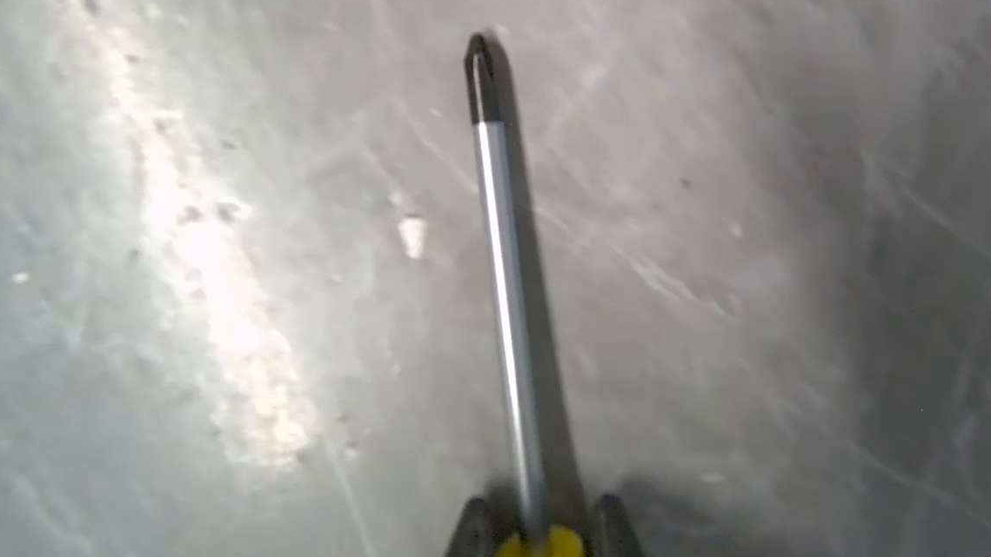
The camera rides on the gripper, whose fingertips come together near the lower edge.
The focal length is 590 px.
[INFO] TCP aim correction toward the screwdriver near 508,301 (centimetres; positive means left and down): [0, -3]
